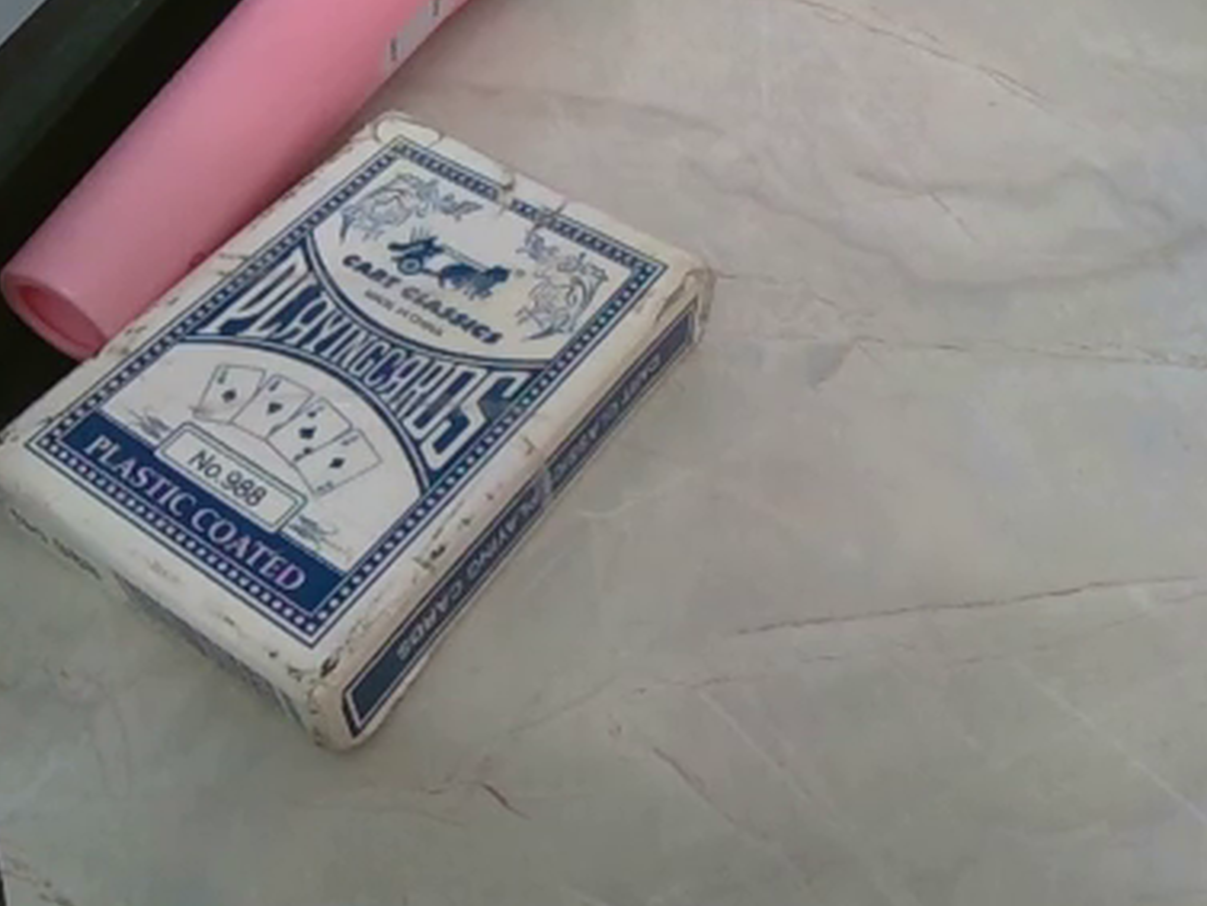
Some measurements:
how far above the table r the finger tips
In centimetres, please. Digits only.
6.4

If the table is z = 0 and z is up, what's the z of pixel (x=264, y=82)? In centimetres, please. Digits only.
2.8

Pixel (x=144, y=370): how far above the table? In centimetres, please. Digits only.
2.0

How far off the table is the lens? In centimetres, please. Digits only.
15.8

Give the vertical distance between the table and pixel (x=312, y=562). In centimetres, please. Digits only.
1.9

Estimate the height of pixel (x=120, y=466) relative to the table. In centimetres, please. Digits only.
1.9

